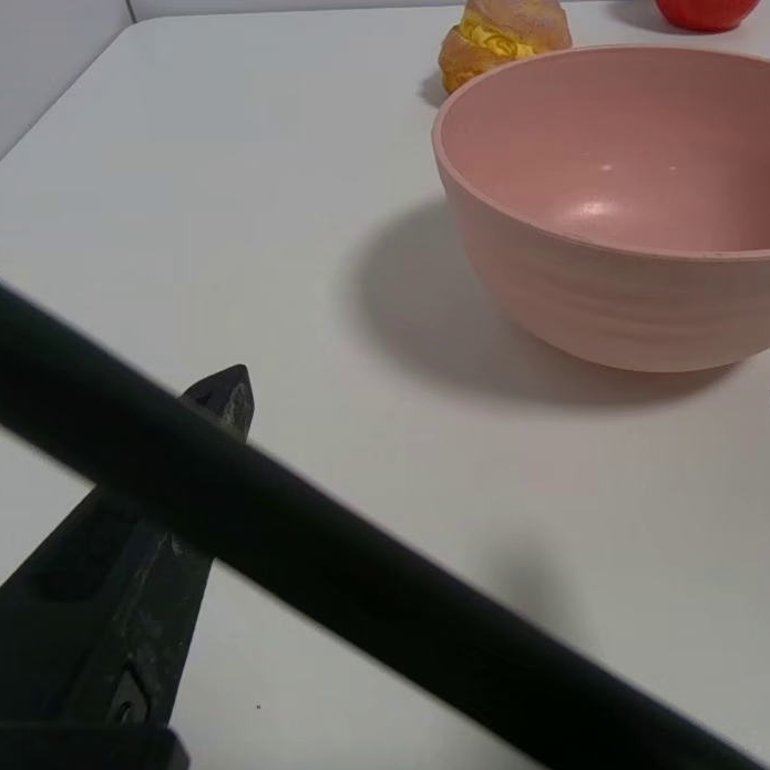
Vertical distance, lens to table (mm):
177
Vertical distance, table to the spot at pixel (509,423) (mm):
0
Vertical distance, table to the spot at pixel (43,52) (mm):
26
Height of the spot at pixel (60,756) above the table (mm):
120
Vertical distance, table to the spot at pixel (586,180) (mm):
28
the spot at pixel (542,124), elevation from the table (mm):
52
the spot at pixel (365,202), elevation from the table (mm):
0
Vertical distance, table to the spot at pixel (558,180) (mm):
30
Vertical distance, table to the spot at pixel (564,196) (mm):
24
